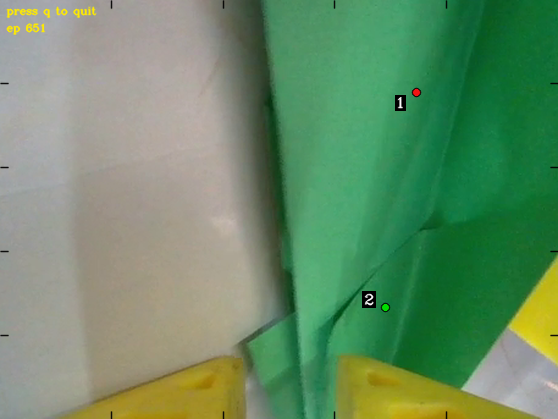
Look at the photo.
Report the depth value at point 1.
0.095 m.

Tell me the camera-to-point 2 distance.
0.107 m.

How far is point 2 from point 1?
0.047 m.

